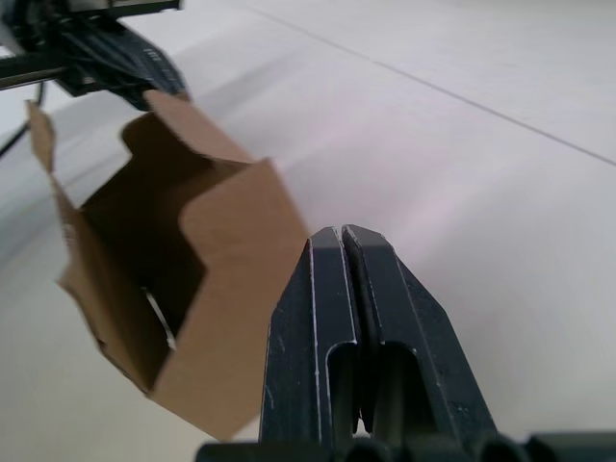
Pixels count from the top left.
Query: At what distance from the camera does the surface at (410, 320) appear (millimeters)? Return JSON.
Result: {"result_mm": 62}
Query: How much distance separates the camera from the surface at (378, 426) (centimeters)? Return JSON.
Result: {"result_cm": 6.4}
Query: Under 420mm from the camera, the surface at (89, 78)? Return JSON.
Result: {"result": true}
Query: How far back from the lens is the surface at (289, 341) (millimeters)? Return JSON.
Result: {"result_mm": 62}
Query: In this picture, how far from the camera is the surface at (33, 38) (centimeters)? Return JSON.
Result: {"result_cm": 17.7}
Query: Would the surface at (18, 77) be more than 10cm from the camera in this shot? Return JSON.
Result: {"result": true}
